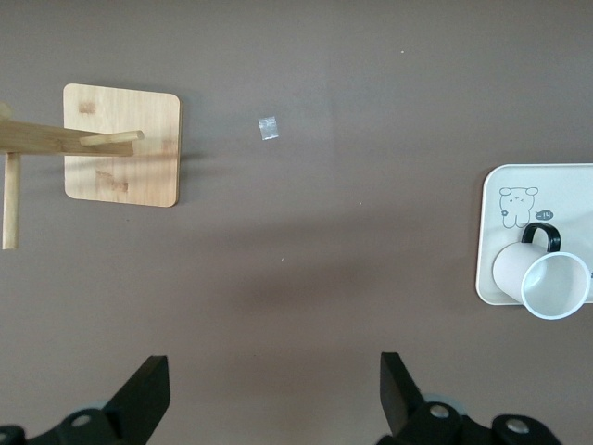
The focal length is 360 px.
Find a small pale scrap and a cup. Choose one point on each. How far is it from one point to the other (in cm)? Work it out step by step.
Small pale scrap: pixel (269, 127), depth ~ 51.6 cm
Cup: pixel (546, 278), depth ~ 54.8 cm
Difference in the image plane ~ 47.9 cm
Depth difference = 54.8 - 51.6 = 3.2 cm
Distance = sqrt(difference in the image plane**2 + depth difference**2) = sqrt(47.9**2 + 3.2**2) = 48.0 cm
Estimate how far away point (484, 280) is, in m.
0.561
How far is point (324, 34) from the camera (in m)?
0.496
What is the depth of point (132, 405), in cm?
11.7
